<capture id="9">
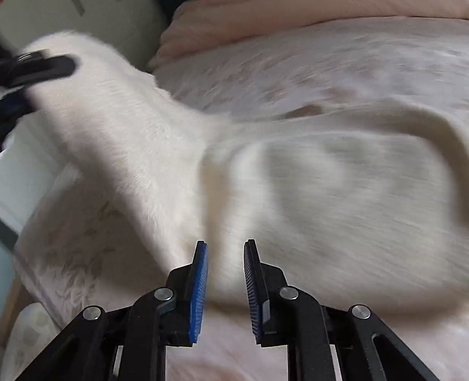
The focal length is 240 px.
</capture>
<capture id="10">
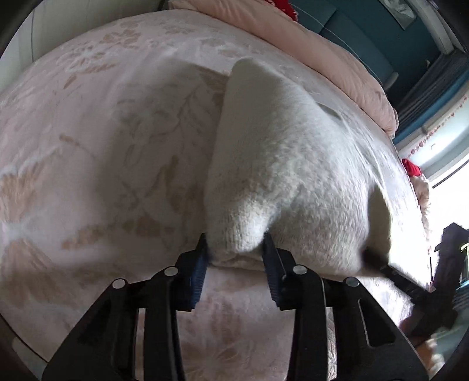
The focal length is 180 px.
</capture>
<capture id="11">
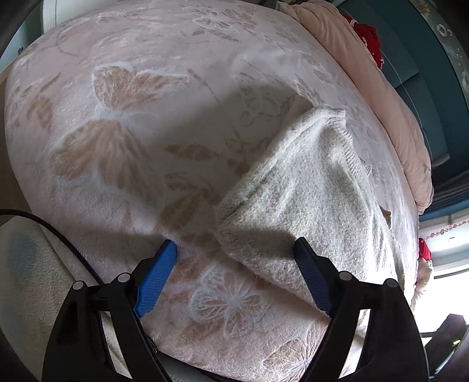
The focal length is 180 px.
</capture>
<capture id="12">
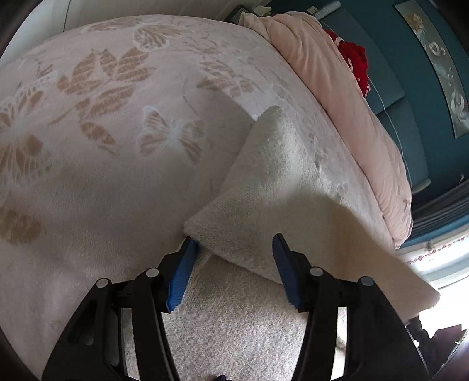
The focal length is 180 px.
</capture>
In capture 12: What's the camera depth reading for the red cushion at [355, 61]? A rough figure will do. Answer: About 0.61 m.
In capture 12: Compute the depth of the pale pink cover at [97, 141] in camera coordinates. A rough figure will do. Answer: About 0.10 m.
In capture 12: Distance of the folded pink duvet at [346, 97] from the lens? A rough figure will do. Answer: About 0.48 m.
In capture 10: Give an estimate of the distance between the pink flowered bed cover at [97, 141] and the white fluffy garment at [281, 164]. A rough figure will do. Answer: About 0.14 m.
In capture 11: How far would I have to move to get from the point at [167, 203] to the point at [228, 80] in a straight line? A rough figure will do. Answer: About 0.14 m.
